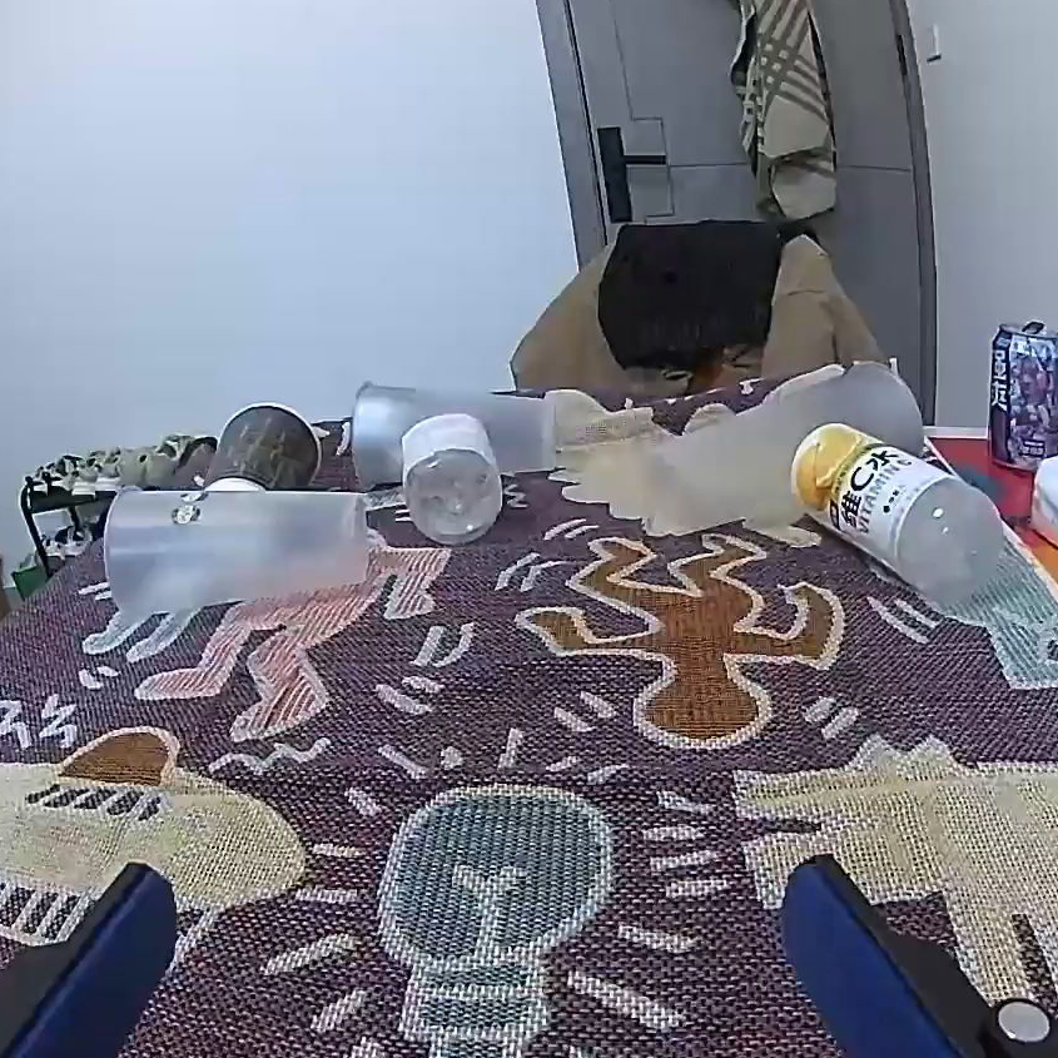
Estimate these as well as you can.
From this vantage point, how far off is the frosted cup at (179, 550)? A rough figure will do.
~44 cm

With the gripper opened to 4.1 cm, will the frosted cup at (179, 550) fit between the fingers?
No

